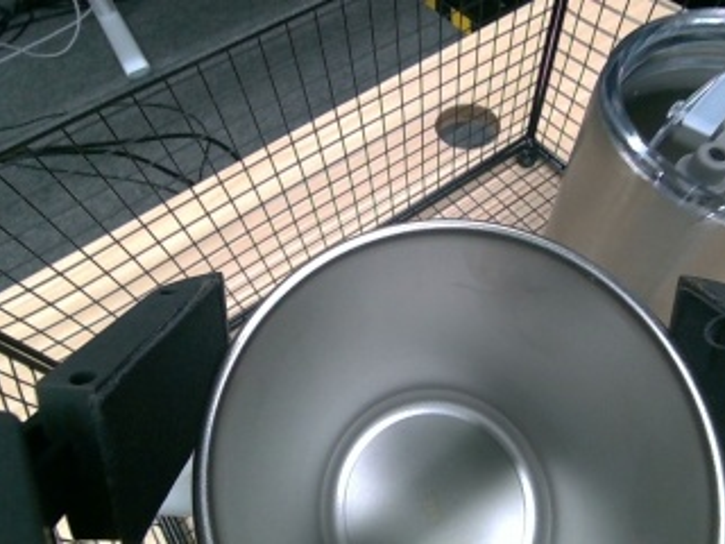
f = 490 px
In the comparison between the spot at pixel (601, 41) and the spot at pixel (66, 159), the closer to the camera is the spot at pixel (601, 41).
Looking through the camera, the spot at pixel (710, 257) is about 12 cm away.
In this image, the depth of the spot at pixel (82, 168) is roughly 131 cm.
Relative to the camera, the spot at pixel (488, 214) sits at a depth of 33 cm.
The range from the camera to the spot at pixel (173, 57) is 153 cm.
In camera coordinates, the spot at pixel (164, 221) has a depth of 36 cm.
